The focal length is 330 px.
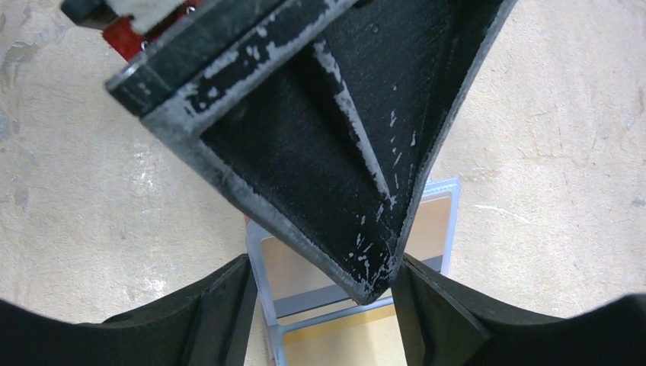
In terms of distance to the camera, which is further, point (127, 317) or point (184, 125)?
point (127, 317)

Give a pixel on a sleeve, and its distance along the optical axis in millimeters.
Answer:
[335,183], 72 millimeters

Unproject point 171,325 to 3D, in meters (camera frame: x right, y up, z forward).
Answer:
(-0.033, -0.029, 0.068)

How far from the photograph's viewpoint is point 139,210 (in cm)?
16.8

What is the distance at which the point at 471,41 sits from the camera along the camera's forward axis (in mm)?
67

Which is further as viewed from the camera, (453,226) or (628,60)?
(628,60)

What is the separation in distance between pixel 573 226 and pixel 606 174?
0.142 feet

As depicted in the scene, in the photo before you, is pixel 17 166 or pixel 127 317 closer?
pixel 127 317

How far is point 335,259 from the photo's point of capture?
0.081 meters

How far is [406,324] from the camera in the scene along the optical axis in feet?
0.409

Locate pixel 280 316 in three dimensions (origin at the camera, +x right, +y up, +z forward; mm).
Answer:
(-23, -63, 159)

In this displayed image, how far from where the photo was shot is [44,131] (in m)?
0.166

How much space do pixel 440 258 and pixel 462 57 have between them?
13.5 cm

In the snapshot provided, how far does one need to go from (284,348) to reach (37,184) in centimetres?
14.7

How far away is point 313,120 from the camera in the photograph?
0.200 feet

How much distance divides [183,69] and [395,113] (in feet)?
0.149

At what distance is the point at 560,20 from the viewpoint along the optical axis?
0.725 ft

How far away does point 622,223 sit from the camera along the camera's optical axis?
208mm
